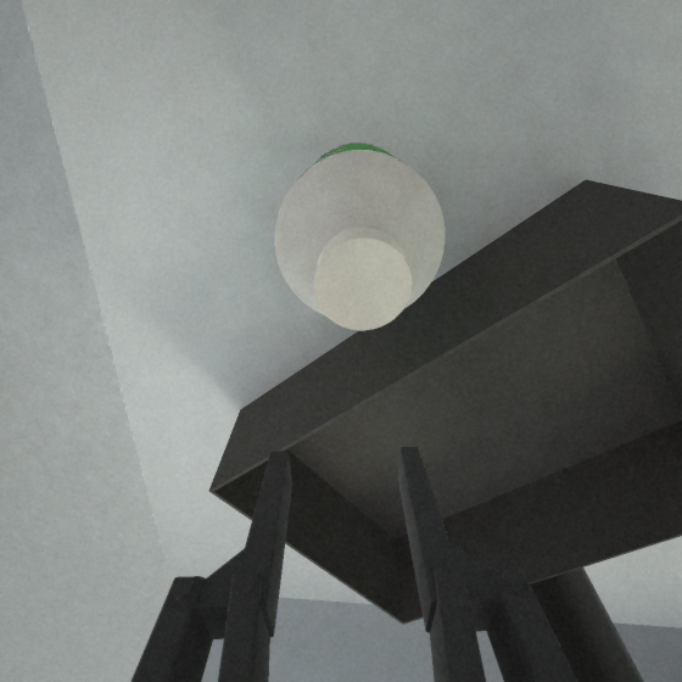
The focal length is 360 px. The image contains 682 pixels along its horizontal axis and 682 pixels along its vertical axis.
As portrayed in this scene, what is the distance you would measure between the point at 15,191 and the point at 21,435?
1131 millimetres

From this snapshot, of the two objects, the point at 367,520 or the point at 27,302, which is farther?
the point at 27,302

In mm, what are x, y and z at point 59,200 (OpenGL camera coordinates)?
(-875, 437, -1121)

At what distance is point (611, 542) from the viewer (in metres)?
0.287

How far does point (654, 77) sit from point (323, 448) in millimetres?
341

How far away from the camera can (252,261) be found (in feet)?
0.832

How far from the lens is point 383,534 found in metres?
0.400

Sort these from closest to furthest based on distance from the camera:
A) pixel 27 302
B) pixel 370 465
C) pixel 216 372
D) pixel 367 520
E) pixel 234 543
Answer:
pixel 216 372 → pixel 370 465 → pixel 367 520 → pixel 234 543 → pixel 27 302

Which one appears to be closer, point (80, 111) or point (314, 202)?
point (314, 202)

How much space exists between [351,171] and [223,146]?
131 mm

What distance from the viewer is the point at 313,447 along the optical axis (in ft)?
1.121

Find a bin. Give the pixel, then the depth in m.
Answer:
[498, 415], 0.317 m

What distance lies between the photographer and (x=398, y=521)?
1.303ft

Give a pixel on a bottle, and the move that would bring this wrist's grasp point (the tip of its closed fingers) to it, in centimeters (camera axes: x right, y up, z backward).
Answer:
(359, 257), offset (0.4, 7.0, 2.6)

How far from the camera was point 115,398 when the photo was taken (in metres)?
1.523

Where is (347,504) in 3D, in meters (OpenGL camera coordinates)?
(0.007, -0.170, -0.375)

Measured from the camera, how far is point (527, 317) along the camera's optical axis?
26.8 cm

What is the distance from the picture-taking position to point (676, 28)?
186mm

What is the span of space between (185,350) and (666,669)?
3.000 ft
